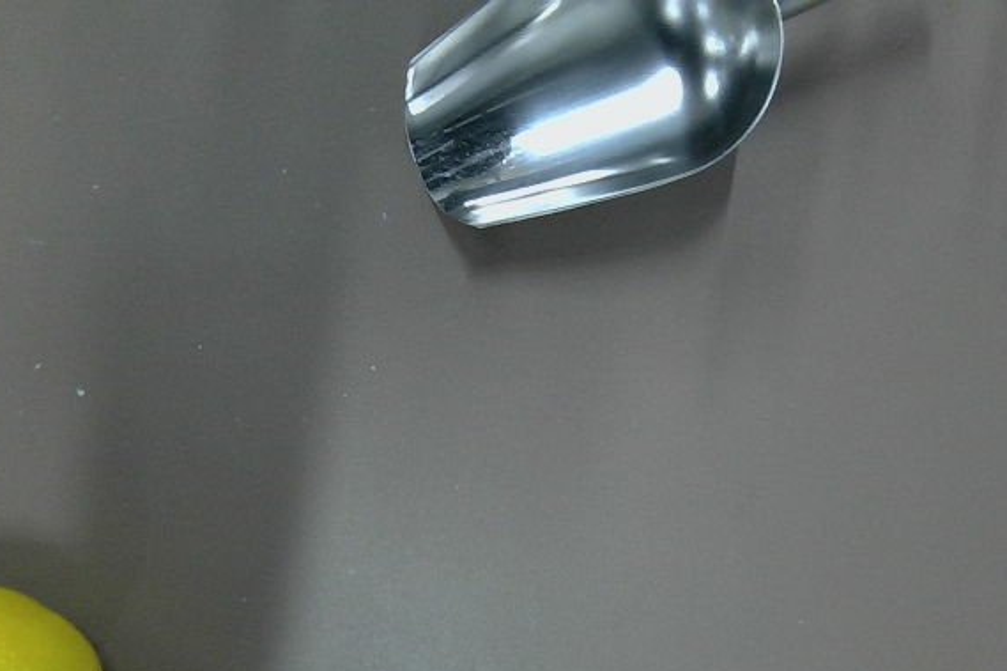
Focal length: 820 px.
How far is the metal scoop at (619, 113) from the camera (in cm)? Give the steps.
Real size ≈ 13.7 cm
Edges: (407, 113), (761, 113)
Size in pixels = 761 - 407 = 354 px
Distance from the camera = focal length * real size / size in pixels = 820 * 13.7 / 354 = 31.7 cm
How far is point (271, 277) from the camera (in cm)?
33.8
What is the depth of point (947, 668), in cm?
37.4
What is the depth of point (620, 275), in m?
0.349
